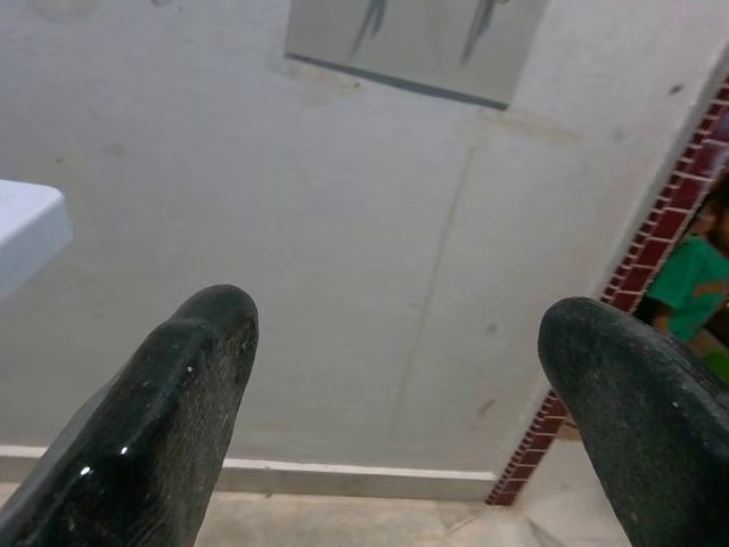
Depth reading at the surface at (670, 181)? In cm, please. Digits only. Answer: 71.7
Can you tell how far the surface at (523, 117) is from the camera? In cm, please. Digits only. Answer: 65.9
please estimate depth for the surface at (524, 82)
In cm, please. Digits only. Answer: 63.3
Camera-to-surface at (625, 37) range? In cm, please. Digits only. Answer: 62.0
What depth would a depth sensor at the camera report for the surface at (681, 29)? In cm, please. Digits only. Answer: 62.4
